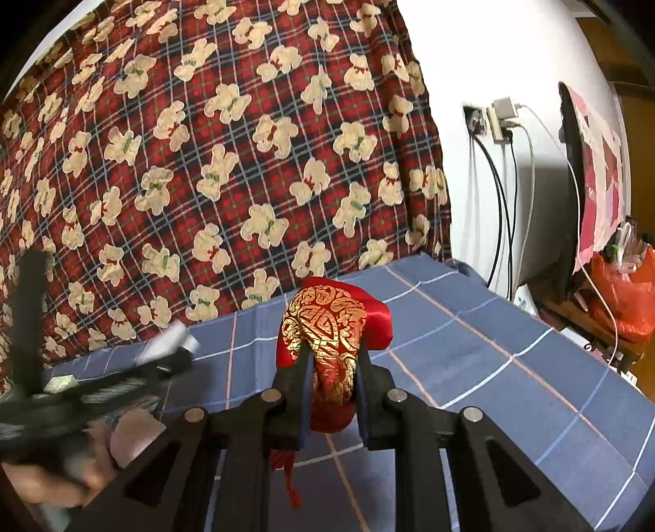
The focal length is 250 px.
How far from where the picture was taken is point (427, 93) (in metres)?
0.332

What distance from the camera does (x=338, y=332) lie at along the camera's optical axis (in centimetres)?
10.8

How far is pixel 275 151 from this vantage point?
336 mm

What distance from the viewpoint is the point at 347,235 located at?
1.386 ft

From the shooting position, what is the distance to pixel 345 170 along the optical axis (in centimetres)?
38.0

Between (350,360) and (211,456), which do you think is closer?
(211,456)

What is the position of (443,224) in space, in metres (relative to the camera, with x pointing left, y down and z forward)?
(-0.215, -0.110, 0.436)

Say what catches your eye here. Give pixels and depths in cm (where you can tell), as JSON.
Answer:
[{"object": "red satin pouch", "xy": [327, 327], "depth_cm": 11.1}, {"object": "red tassel", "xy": [288, 479]}, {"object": "red teddy-bear plaid blanket", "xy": [229, 163], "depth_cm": 32.7}]

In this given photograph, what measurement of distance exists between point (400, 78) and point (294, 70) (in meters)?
0.176

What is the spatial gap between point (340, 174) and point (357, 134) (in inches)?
3.03

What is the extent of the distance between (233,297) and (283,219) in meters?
0.158

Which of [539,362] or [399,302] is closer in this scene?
[539,362]

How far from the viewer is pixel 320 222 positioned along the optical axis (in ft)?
1.311

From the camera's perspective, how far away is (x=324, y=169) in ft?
1.212

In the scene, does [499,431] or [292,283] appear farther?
[292,283]

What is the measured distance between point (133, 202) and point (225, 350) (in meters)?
0.273

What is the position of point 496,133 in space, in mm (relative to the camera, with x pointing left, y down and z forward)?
(-397, -358, 427)

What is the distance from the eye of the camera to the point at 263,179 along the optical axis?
1.145 ft
